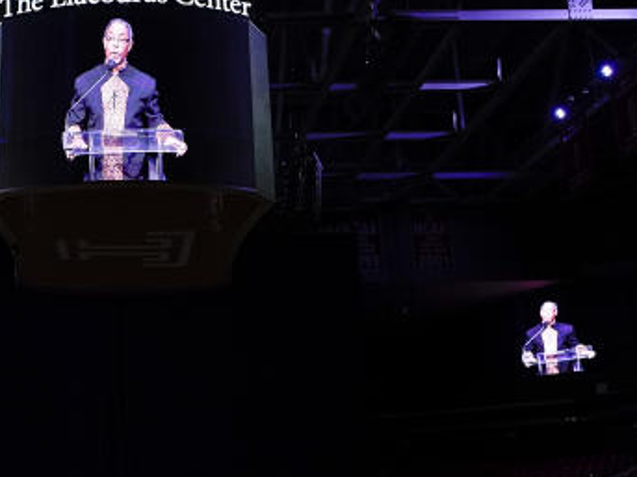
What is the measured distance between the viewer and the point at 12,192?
37.5 ft

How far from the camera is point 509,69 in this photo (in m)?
23.7

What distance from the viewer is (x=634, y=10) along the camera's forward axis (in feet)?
54.8

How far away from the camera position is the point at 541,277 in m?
29.4

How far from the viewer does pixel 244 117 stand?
1243 cm

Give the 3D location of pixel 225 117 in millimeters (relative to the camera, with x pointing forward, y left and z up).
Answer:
(12280, 1328, 1659)

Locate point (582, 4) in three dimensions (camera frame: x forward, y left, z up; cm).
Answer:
(1649, -417, 382)

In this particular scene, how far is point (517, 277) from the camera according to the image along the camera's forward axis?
96.5 feet

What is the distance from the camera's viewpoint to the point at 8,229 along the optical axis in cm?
1371

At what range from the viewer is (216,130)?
40.0ft

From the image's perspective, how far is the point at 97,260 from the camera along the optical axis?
17.1 m
